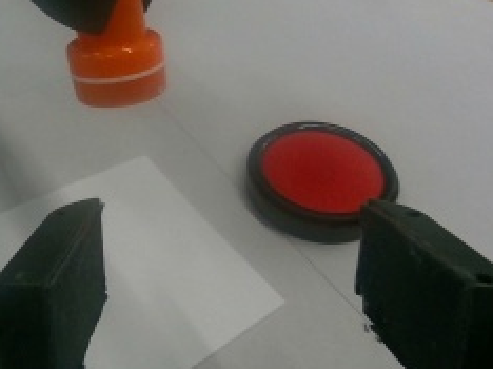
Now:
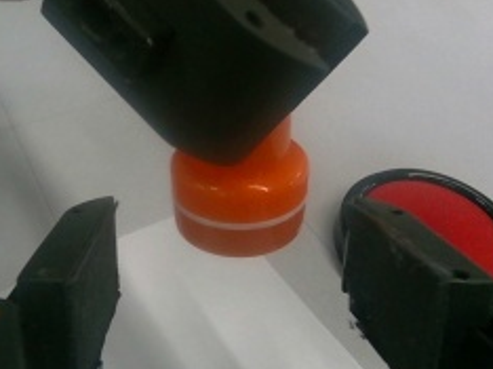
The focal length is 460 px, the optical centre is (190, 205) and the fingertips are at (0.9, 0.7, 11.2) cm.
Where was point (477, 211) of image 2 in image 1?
[368, 158]
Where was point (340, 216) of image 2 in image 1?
[247, 165]
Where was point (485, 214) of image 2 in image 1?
[374, 159]
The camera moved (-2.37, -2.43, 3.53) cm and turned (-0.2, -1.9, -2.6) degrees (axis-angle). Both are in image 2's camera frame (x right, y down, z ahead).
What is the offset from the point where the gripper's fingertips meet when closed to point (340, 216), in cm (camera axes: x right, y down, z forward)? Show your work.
Same point in image 1: (247, 165)
Lens distortion: small
With the camera's turn undone = (247, 165) rotated by (0.2, 1.9, 2.6) degrees = (264, 166)
Parallax in x = 264 − 340 = -76 px
Pixels from centre = 264 − 190 = 74 px
Depth = (focal length × move right − pixels from centre × move ahead) / parallax = (460 × (-2.37) − 74 × 3.53) / (-76) = (-1090.2 − 261.22) / (-76) = -1351.42 / (-76) = 17.8 cm
Right of the camera = (x − centre x) × depth / focal length = (340 − 190) × 17.8 / 460 = 5.8 cm
Down from the camera = (y − centre y) × depth / focal length = (216 − 205) × 17.8 / 460 = 0.4 cm
Offset = (right, down, depth) − fingertips = (5.8, 0.4, 17.8) − (0.9, 0.7, 11.2) = (4.9, -0.3, 6.6) cm
Between the fingers? no
